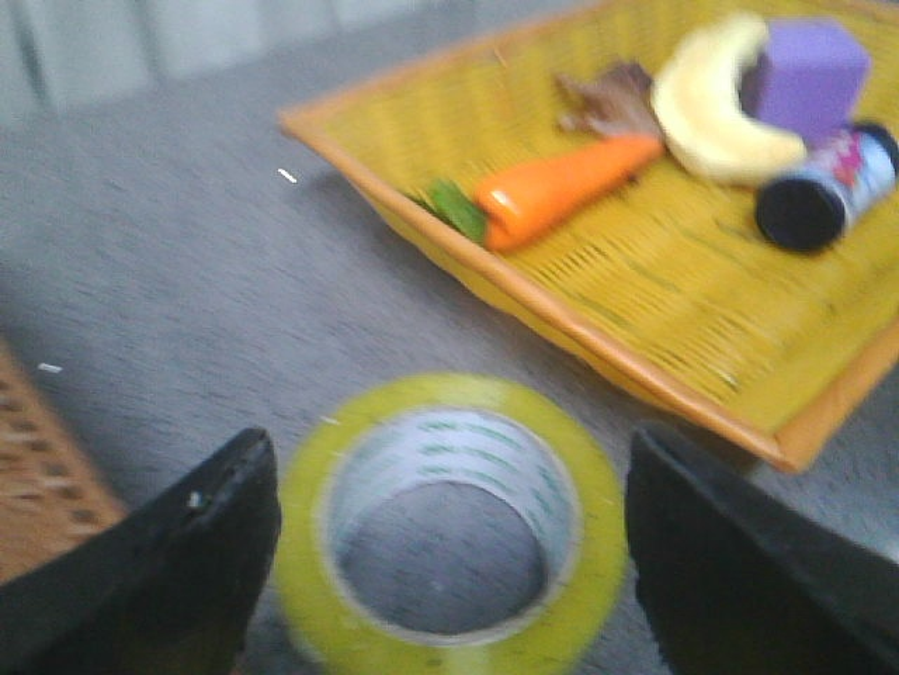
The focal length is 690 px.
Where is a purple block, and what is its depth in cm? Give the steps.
Position in the image: (804, 87)
Opposite edges: (763, 55), (857, 97)
Apparent size = √((857 - 763)² + (97 - 55)²) = 103 px
Actual size ≈ 6.7 cm
Distance = focal length × actual size / apparent size = 690 × 6.7 / 103 = 44.9 cm
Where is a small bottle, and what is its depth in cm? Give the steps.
Position in the image: (812, 203)
Opposite edges: (808, 158), (855, 221)
Apparent size = √((855 - 808)² + (221 - 158)²) = 79 px
Actual size ≈ 4.3 cm
Distance = focal length × actual size / apparent size = 690 × 4.3 / 79 = 37.6 cm
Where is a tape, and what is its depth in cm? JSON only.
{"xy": [488, 435], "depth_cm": 25.0}
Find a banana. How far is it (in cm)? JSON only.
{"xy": [719, 144], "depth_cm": 41.1}
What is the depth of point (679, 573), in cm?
9.4
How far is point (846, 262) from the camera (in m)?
0.37
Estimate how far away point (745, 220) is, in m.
0.40
